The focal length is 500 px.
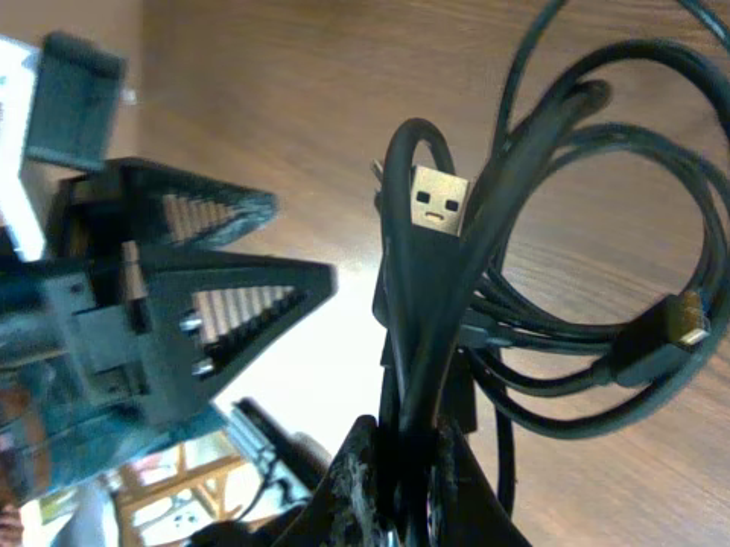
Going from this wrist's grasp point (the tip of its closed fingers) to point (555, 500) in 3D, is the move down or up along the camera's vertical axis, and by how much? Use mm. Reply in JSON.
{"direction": "down", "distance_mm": 136}

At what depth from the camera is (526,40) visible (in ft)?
1.068

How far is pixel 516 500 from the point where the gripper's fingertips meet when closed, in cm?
34.4

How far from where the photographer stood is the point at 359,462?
74 mm

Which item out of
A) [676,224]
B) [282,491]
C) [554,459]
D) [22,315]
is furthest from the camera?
[282,491]

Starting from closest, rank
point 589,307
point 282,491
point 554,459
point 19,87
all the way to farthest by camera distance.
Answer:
point 19,87 → point 589,307 → point 554,459 → point 282,491

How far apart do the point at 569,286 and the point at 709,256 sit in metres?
0.089

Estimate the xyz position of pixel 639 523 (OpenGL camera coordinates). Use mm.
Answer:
(185, -168, -315)

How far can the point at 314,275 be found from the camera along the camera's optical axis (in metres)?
0.207

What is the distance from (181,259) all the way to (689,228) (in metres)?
0.269

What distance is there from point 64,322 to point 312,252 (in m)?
0.356

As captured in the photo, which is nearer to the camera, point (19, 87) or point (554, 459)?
point (19, 87)

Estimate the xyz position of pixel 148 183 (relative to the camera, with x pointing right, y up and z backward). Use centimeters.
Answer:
(-10.9, 4.6, -25.9)

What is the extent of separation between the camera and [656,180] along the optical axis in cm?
27.9

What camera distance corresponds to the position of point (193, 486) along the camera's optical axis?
181.4cm

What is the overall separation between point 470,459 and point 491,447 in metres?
0.353

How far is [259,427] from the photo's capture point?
0.632 meters

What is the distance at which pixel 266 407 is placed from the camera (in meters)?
0.641

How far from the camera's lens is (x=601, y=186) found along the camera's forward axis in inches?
11.96

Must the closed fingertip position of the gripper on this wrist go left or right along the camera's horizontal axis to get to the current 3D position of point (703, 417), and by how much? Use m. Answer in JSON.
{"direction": "right", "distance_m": 0.195}

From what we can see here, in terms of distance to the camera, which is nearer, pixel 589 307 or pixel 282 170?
pixel 589 307

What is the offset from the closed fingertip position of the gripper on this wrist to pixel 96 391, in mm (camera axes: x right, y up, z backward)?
(-104, -8, -91)

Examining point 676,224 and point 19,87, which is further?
point 676,224

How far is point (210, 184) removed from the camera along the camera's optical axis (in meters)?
0.274

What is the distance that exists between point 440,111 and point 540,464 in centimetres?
28.3

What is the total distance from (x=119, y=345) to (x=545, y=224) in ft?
0.881

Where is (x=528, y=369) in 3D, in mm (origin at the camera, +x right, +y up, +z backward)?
(122, -72, -358)
